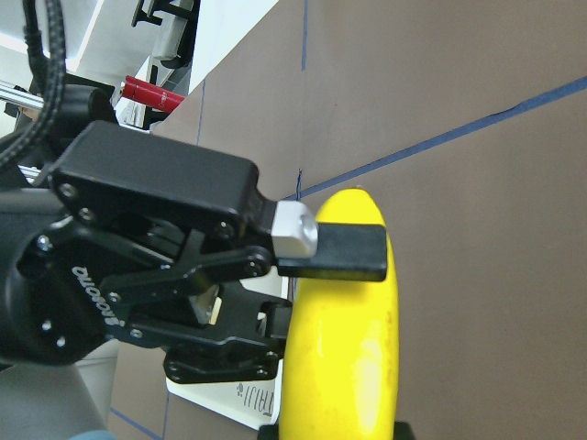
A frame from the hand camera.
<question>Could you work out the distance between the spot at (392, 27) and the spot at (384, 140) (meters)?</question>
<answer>0.146 m or so.</answer>
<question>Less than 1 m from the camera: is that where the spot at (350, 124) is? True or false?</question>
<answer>true</answer>
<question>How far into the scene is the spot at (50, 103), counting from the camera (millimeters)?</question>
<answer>Roughly 159 mm.</answer>
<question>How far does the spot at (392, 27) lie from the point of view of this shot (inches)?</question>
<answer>20.2 in from the camera.</answer>
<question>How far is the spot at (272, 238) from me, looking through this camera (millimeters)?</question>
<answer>Depth: 150 mm.</answer>
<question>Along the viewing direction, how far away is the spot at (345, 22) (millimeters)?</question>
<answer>Maybe 593 mm.</answer>
